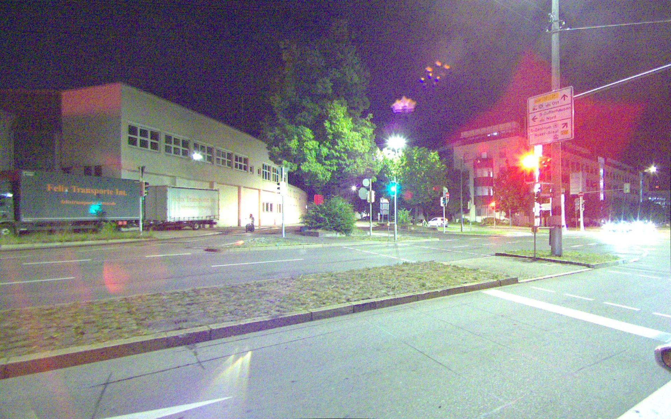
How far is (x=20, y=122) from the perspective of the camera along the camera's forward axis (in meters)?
32.3

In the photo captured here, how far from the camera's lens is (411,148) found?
39723mm

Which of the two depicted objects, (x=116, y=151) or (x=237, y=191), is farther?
(x=237, y=191)

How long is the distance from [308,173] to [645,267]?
1741 centimetres

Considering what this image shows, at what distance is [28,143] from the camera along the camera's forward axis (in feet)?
96.8

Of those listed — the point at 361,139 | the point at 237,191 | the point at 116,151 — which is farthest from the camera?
the point at 237,191

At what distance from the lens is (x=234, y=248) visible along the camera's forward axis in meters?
13.5

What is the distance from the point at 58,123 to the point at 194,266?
1211 inches

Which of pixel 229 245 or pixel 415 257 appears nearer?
pixel 415 257

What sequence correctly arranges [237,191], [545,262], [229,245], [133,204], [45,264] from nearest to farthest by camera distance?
[45,264]
[545,262]
[229,245]
[133,204]
[237,191]

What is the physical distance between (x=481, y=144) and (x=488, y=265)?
66076 millimetres

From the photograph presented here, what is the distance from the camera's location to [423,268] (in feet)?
27.0

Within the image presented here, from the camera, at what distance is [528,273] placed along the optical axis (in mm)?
8547

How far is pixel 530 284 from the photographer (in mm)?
7398

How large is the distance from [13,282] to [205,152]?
3255 centimetres

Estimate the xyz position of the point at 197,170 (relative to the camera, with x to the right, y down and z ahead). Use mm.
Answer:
(-14651, -4160, 35880)

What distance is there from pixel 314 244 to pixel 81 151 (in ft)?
82.2

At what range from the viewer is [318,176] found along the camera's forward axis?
22.4m

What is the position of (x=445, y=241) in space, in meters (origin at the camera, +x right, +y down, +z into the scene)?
(5.81, 1.55, 18.54)

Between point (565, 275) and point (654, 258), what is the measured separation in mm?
6715

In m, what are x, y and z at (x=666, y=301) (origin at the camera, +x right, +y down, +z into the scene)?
(5.84, 1.53, 6.11)

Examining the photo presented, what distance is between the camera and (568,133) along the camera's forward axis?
1185 cm

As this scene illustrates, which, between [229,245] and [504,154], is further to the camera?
[504,154]
